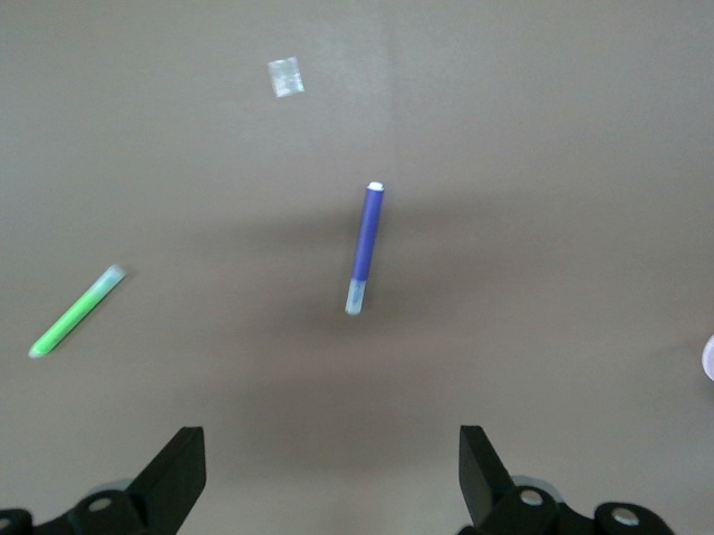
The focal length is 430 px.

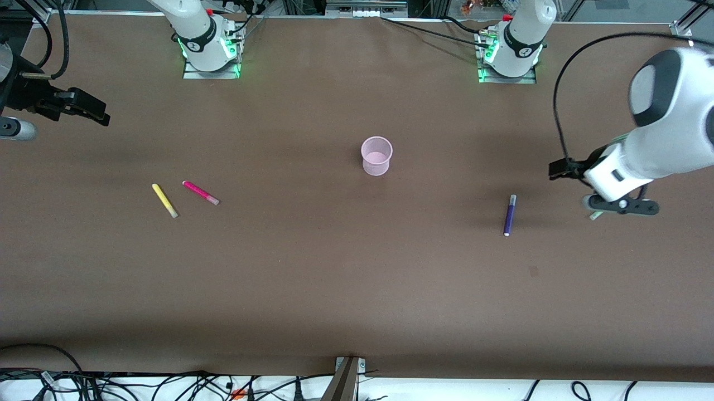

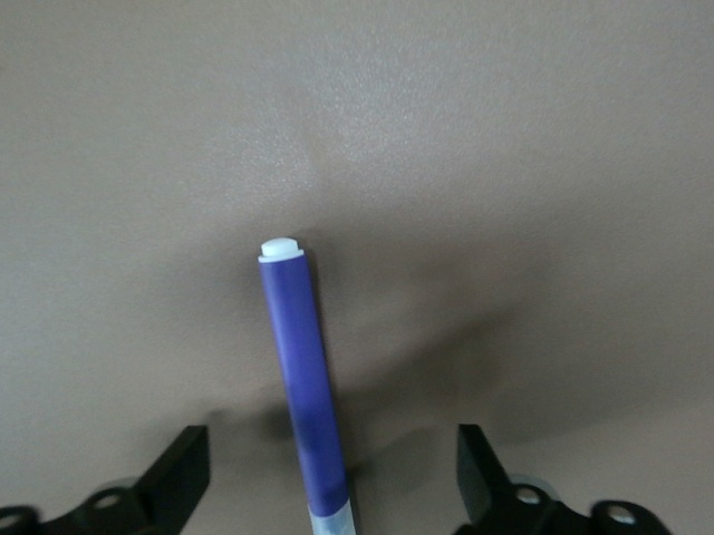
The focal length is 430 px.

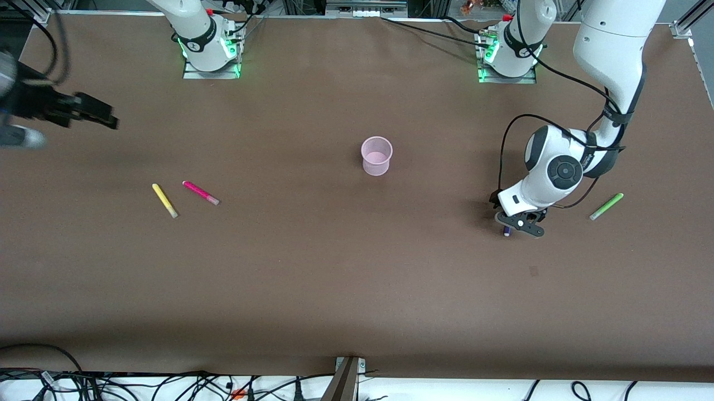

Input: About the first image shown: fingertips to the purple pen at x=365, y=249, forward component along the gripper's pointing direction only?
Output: roughly 26.3 centimetres
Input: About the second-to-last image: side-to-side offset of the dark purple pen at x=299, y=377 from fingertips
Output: left: 1.0 centimetres
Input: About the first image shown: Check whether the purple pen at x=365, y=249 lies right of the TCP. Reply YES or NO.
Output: YES
